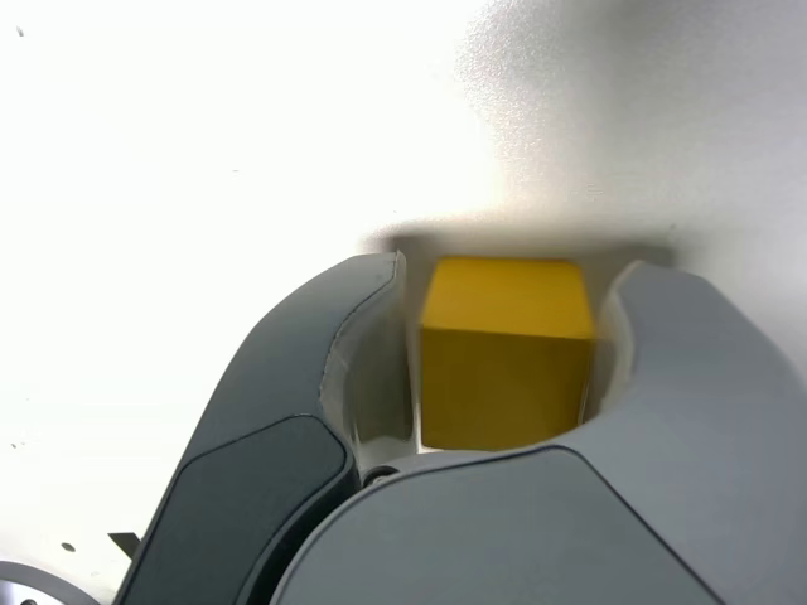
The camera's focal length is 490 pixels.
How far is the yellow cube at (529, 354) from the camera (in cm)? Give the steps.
Actual span ≈ 3.8 cm
Edge pixels: (421, 354), (590, 354)
Apparent span = 590 − 421 = 169 px
Distance from the camera = focal length × actual span / apparent span = 490 × 3.8 / 169 = 11.0 cm
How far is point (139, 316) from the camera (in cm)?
18.6
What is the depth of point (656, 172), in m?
0.12
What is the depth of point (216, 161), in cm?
14.7
